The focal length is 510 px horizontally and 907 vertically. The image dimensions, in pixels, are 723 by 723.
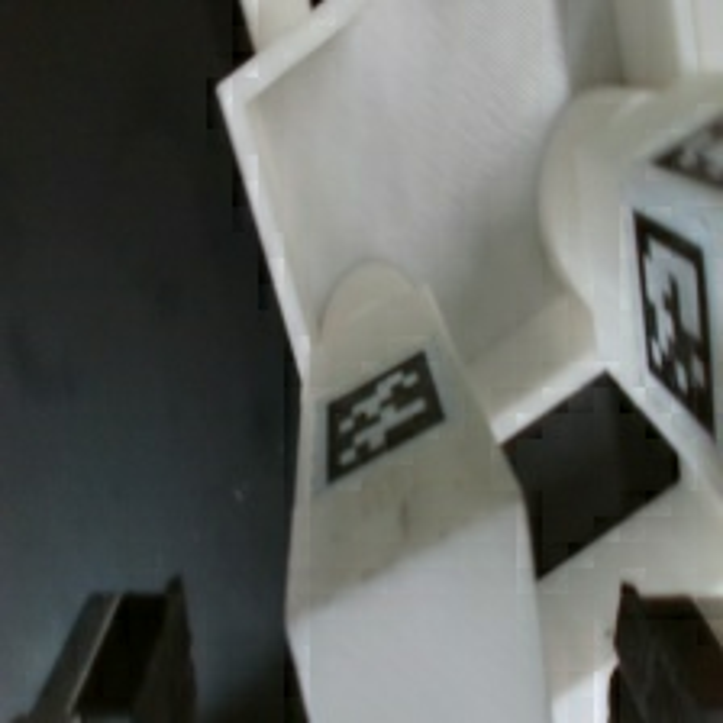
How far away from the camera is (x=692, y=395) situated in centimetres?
9.3

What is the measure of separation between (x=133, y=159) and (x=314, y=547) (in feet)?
0.317

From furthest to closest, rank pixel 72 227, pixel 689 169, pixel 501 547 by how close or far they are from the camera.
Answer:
pixel 72 227
pixel 689 169
pixel 501 547

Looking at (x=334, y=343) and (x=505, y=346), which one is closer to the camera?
(x=334, y=343)

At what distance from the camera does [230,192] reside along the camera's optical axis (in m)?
0.141

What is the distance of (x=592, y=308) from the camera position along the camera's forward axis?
4.98 inches

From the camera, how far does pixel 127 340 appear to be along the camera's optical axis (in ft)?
0.481

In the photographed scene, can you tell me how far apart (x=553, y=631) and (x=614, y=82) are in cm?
9.3

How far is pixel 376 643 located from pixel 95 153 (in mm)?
115

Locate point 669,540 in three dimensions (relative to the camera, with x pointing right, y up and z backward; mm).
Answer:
(94, -32, -158)

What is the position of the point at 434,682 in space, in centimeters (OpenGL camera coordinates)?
(0.9, -2.4, -6.7)

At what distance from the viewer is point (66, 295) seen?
0.143 meters

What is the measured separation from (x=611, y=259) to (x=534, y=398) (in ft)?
0.089

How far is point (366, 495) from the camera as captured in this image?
0.076 metres

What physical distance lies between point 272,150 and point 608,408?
0.369 ft

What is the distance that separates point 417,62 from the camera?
0.453ft

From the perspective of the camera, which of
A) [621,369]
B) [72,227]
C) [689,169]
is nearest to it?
[689,169]

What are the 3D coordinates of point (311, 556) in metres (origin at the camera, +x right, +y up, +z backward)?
(-0.008, -0.016, -0.071)

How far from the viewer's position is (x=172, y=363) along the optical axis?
0.149 m

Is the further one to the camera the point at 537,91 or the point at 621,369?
the point at 537,91

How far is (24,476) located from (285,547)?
78mm

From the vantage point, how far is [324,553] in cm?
7.1

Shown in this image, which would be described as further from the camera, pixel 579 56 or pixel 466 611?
pixel 579 56
